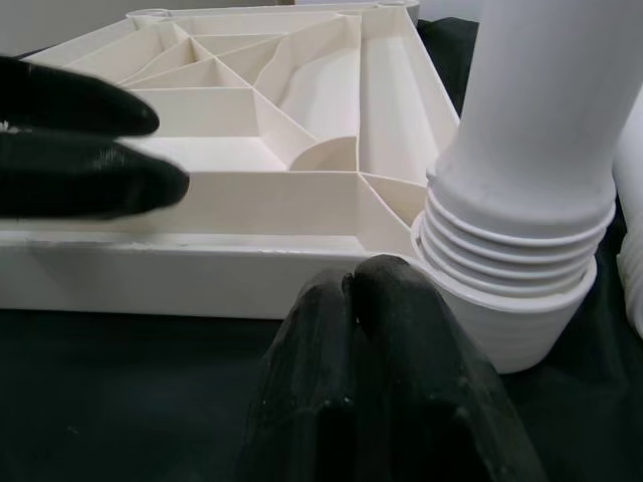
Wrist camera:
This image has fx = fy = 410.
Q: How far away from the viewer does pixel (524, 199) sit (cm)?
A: 9.3
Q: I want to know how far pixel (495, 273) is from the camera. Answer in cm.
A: 10.2
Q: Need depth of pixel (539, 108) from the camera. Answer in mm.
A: 84
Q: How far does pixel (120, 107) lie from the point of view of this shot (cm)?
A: 18.0
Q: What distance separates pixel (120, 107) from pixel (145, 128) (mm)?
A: 13
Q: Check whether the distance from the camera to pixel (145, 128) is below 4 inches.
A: No
